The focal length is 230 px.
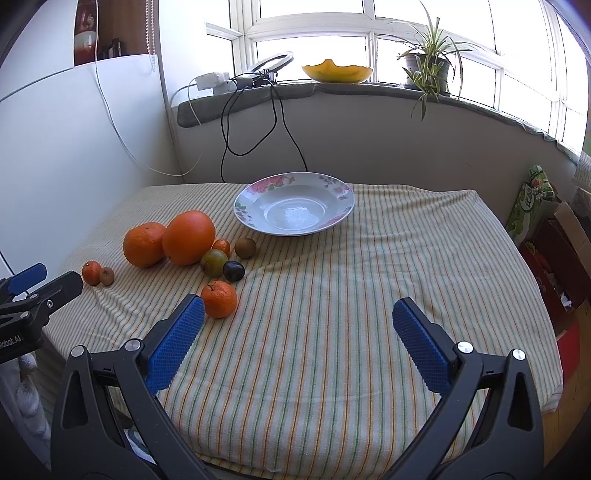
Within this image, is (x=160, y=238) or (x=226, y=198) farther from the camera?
(x=226, y=198)

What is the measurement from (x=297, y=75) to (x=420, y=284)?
1273mm

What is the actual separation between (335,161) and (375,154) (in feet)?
0.363

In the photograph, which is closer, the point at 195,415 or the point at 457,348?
the point at 457,348

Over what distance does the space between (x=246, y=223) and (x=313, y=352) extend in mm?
174

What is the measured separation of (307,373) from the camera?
16.0 centimetres

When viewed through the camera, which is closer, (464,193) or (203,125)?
(464,193)

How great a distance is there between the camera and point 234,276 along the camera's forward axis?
0.237 meters

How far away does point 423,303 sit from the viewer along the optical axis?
0.654ft

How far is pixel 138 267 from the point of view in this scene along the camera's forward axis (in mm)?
268

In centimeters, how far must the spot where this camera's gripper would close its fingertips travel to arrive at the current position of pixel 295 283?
11.1

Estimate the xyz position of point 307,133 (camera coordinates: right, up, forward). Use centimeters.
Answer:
(2.5, 25.9, 54.7)

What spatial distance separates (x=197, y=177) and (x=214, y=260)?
1.735 feet

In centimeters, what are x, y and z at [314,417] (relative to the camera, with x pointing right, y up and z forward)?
(1.3, -13.7, 12.8)

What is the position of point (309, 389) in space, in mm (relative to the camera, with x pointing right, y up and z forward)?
(9, -122, 148)

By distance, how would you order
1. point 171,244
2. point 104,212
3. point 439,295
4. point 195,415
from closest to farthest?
point 195,415 < point 439,295 < point 171,244 < point 104,212

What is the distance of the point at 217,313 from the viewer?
0.195 m

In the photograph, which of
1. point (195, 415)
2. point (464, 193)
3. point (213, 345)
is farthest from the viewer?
point (464, 193)

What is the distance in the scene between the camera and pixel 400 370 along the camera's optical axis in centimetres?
15.0

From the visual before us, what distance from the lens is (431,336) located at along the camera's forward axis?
6.8 centimetres

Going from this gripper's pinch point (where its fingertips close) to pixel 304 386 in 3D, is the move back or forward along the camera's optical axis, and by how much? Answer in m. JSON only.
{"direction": "forward", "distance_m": 0.022}

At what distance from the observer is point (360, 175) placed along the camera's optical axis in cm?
59.2

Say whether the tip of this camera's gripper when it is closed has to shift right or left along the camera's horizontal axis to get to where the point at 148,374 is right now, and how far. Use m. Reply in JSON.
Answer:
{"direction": "left", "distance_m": 0.051}

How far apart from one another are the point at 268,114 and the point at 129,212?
0.415 m

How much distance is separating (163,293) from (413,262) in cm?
30.2

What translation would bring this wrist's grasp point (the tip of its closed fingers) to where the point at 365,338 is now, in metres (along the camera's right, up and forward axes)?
(0.059, -0.056, 0.051)

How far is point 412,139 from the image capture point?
0.500 meters
